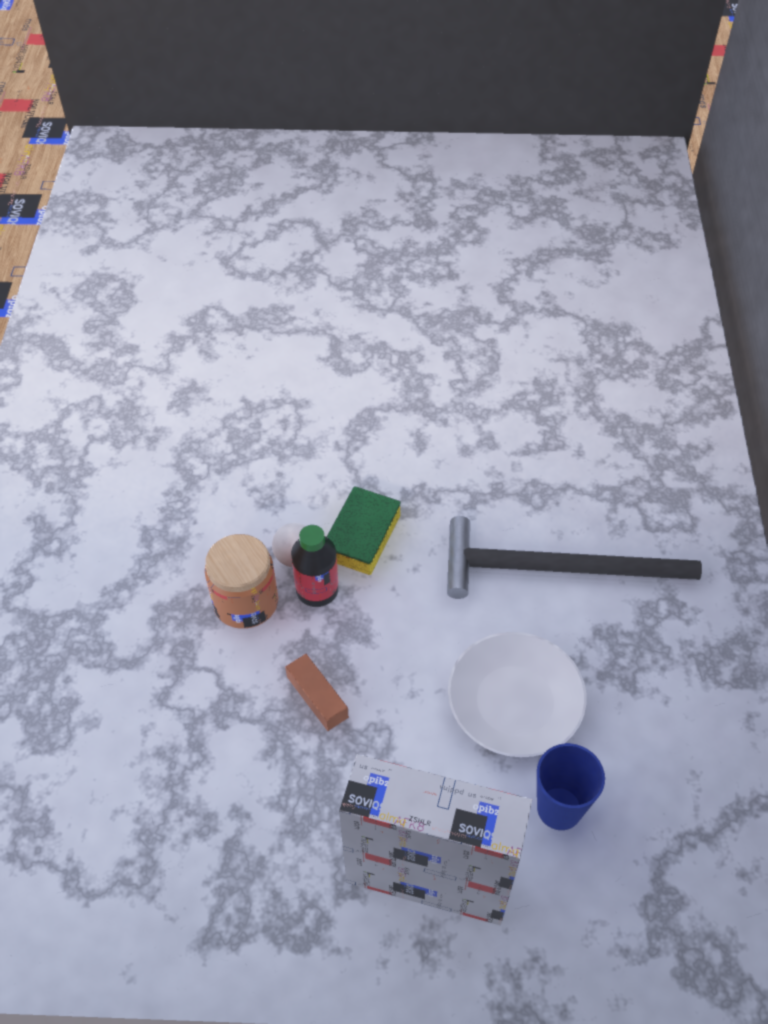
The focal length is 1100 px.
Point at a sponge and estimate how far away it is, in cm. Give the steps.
Location: (363, 529)
Endpoints: (343, 565), (379, 494)
Span in the image = sqrt((379 - 343)^2 + (565 - 494)^2) = 80 px
Real span ≈ 10.9 cm
Depth = focal length * real span / span in the image = 1100 * 10.9 / 80 = 149.9 cm
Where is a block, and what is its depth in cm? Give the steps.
Location: (317, 692)
Endpoints: (294, 661), (340, 722)
Span in the image = sqrt((340 - 294)^2 + (722 - 661)^2) = 76 px
Real span ≈ 9.1 cm
Depth = focal length * real span / span in the image = 1100 * 9.1 / 76 = 131.7 cm
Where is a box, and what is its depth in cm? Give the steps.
Location: (432, 838)
Endpoints: (340, 817), (518, 862)
Span in the image = sqrt((518 - 340)^2 + (862 - 817)^2) = 184 px
Real span ≈ 16.7 cm
Depth = focal length * real span / span in the image = 1100 * 16.7 / 184 = 99.8 cm
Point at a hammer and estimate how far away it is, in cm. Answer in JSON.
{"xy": [551, 562], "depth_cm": 139.3}
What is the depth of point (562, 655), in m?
1.315
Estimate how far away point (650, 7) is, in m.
1.754
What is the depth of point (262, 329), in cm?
166.9
